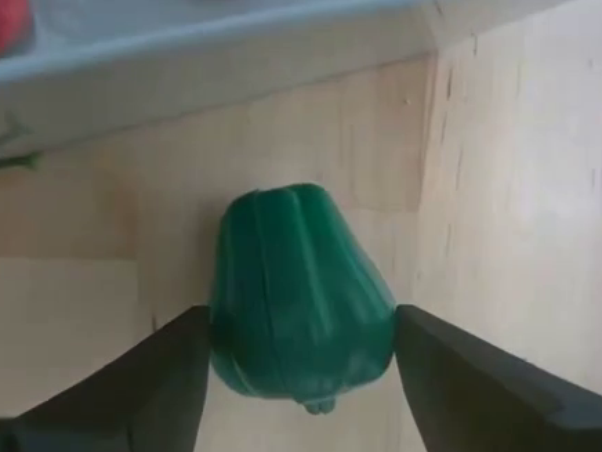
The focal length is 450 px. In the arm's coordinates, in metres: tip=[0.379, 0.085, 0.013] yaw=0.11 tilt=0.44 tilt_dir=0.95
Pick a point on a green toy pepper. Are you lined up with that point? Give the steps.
Green toy pepper: at (301, 296)
Going straight down, the gripper lands at: (309, 319)
Gap right in the image ≈ -0.006 m
Gap up in the image ≈ 0.008 m
Image right, in the arm's axes = (cos(yaw), sin(yaw)) = (cos(0.11), sin(0.11)) = (0.994, 0.110)
Image up, in the arm's axes = (-sin(yaw), cos(yaw)) = (-0.110, 0.994)
Move = gap right * image right + gap up * image up = -0.006 * (0.994, 0.110) + 0.008 * (-0.110, 0.994) = (-0.007, 0.007) m
Target = tip + move = (0.379, 0.085) + (-0.007, 0.007) = (0.372, 0.092) m
Distance to move = sqrt((-0.007)^2 + 0.007^2) = 0.010 m
Lined up (within 0.02 m)? 0.010 < 0.02, so yes
